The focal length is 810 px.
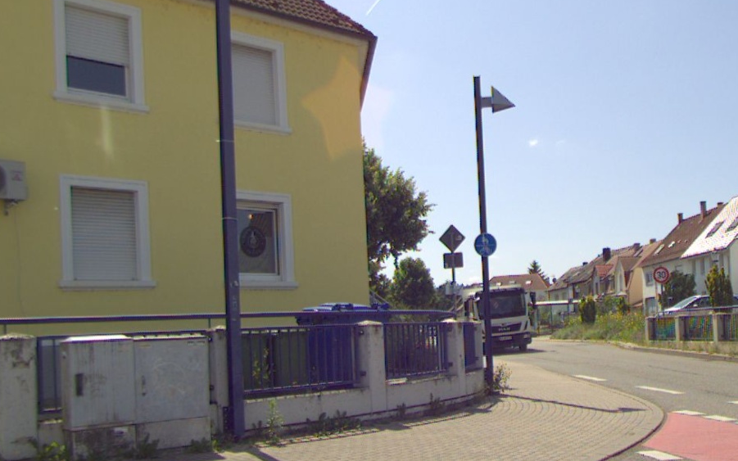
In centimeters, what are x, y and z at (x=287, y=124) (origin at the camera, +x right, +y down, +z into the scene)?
(-160, -207, 1698)

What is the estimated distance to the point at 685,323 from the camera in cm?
2532

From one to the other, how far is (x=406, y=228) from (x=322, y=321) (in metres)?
35.7

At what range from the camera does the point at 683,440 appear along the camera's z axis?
804 centimetres

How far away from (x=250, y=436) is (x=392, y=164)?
40.3 meters

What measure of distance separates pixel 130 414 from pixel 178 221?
7.39 m

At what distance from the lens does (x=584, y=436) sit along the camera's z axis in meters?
8.30

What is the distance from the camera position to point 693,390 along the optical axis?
510 inches

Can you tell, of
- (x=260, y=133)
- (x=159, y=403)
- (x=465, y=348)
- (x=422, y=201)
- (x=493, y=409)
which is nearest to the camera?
(x=159, y=403)

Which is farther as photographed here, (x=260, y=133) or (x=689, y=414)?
(x=260, y=133)

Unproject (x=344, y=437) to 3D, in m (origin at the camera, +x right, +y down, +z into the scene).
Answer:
(-0.26, 2.20, 8.86)

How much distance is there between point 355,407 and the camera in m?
10.3

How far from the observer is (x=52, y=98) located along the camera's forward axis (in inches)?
560

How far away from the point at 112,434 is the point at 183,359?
99 cm

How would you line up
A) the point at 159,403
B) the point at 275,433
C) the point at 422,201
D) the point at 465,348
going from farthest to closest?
1. the point at 422,201
2. the point at 465,348
3. the point at 275,433
4. the point at 159,403

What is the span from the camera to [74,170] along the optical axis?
14.3 m

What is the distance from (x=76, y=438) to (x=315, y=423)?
2813 millimetres

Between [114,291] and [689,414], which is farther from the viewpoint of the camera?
[114,291]

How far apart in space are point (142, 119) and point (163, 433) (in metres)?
7.94

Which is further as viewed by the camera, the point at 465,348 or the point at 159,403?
the point at 465,348

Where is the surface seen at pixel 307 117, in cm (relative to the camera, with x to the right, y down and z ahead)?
(-123, -225, 1738)

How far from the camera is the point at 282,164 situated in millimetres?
16790

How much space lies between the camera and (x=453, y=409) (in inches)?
442
